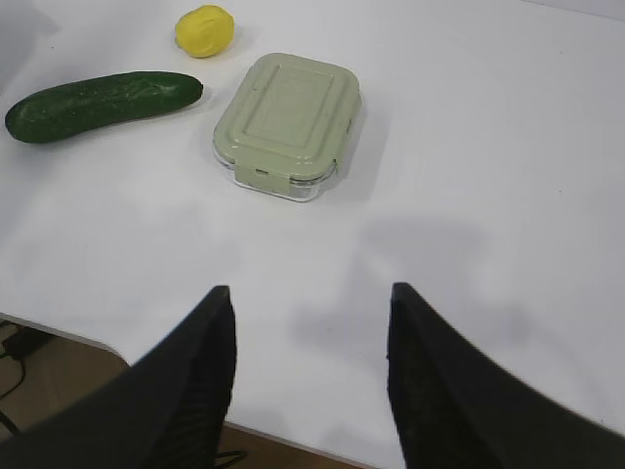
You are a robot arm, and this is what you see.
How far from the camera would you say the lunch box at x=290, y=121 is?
roughly 390 millimetres

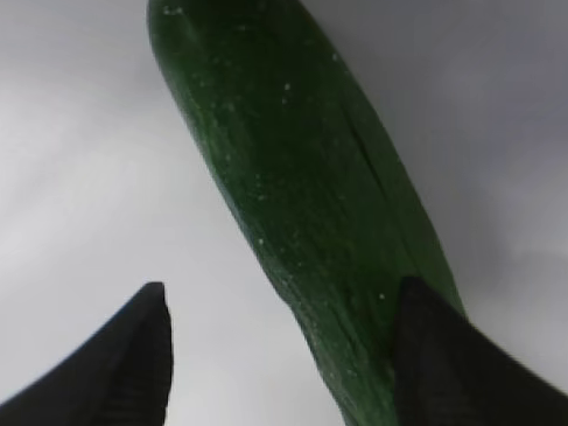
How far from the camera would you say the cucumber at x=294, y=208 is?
roughly 117 millimetres

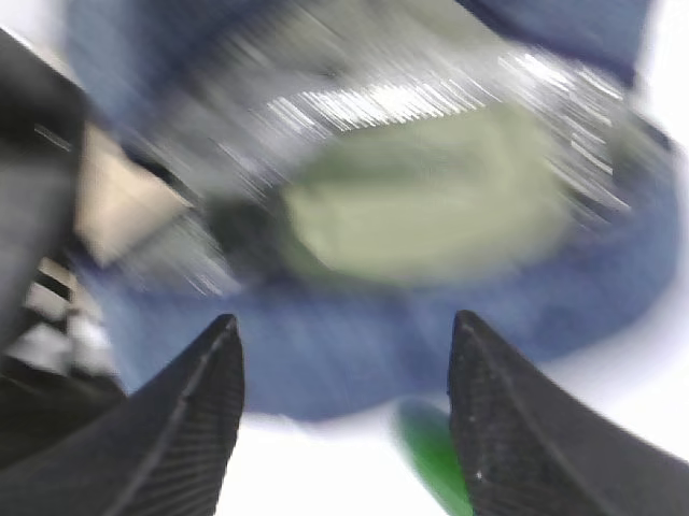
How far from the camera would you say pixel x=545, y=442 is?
roughly 71 millimetres

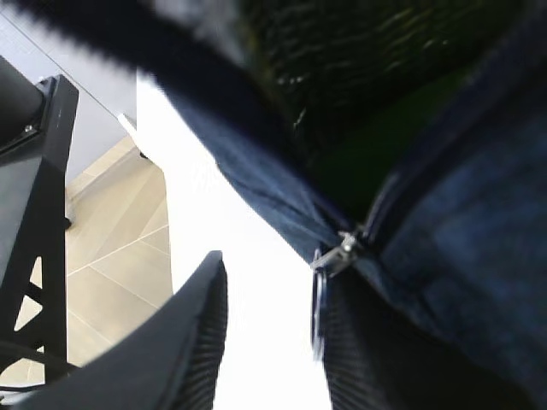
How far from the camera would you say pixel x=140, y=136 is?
roughly 366 millimetres

